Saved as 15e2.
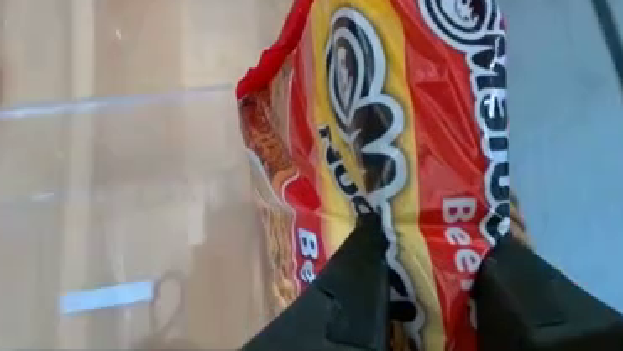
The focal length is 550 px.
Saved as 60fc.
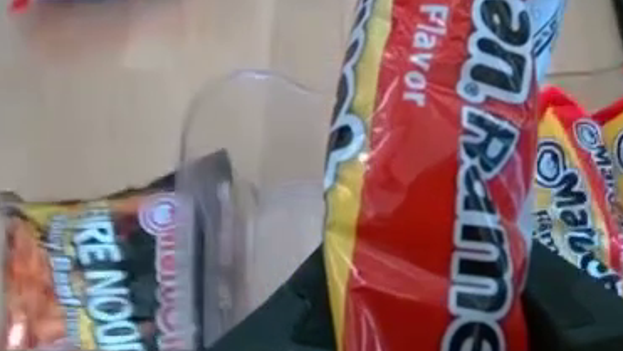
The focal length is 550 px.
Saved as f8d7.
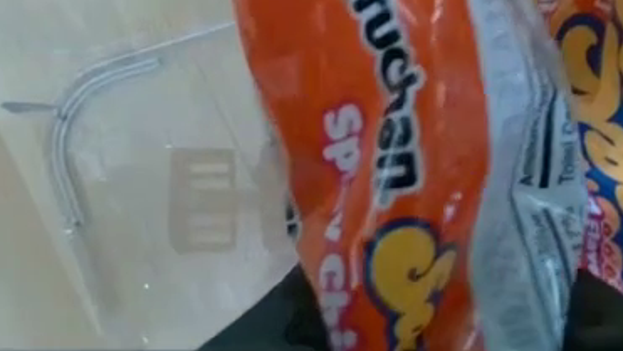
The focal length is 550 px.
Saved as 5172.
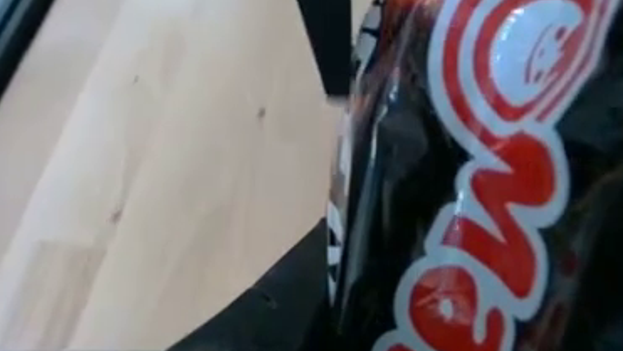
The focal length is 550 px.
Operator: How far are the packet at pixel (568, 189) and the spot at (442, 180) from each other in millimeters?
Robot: 13 mm.
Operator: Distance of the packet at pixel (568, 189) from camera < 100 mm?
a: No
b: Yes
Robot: b: Yes
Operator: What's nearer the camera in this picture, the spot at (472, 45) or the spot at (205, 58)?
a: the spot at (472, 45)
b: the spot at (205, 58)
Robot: a: the spot at (472, 45)
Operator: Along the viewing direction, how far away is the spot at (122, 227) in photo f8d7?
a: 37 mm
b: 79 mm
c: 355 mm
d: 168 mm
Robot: d: 168 mm
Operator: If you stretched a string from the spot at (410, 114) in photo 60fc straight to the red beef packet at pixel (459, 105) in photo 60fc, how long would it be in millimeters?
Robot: 7 mm.
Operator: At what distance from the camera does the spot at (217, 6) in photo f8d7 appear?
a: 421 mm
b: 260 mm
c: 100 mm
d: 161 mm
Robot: d: 161 mm
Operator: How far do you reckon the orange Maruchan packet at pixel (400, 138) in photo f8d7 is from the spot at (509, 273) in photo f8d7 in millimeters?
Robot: 19 mm.
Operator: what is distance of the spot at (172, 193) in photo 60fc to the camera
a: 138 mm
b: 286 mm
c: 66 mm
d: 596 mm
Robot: b: 286 mm
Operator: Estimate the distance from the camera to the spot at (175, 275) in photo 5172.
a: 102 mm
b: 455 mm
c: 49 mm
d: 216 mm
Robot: d: 216 mm
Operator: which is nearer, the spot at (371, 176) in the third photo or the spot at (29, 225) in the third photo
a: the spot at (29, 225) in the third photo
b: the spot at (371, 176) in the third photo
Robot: b: the spot at (371, 176) in the third photo
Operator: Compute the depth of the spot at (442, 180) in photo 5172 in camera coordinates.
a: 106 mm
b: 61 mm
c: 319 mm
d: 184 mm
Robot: b: 61 mm
